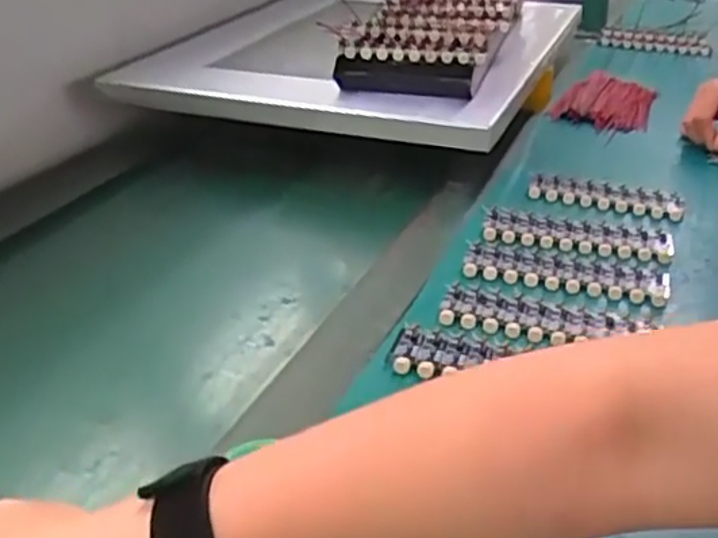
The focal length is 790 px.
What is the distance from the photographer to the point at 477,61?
2.434 feet

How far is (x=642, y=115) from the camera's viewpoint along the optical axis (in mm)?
861

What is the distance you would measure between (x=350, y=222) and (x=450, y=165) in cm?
12.1

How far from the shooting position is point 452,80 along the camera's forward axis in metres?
0.76

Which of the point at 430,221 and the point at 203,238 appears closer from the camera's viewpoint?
the point at 430,221

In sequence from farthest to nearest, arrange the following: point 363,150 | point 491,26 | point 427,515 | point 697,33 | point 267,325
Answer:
point 697,33, point 491,26, point 363,150, point 267,325, point 427,515

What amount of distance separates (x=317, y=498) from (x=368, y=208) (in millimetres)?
534

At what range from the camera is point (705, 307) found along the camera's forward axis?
0.57 meters

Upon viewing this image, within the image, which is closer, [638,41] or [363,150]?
[363,150]

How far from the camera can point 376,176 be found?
0.78 m

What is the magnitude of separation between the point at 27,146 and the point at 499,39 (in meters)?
0.51

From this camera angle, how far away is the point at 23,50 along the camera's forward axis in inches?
32.44

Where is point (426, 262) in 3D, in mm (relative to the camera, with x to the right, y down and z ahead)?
(54, -5, 622)

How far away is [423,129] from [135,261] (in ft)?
0.99

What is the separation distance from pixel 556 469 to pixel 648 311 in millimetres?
326

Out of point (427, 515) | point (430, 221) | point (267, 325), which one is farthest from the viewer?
point (430, 221)

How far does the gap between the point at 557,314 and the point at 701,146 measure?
35.4 cm

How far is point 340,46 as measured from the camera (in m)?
0.80

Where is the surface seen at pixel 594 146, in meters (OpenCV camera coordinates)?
(0.246, -0.128, 0.805)

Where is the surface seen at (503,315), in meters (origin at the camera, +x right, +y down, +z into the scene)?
(0.103, 0.033, 0.554)

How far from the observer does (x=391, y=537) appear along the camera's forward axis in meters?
0.28

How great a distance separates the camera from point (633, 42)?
1.11 meters

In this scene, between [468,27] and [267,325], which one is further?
[468,27]
